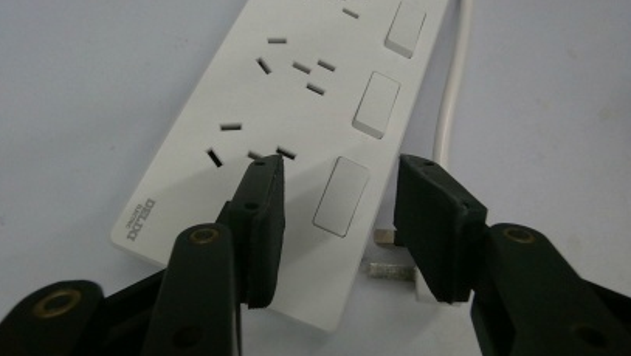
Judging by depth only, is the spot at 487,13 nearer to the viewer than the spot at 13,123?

nope

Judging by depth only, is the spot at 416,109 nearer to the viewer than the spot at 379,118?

nope

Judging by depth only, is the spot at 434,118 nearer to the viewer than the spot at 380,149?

nope

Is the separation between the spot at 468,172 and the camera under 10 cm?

nope

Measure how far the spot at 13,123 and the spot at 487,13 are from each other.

My estimate is 24.8 cm.

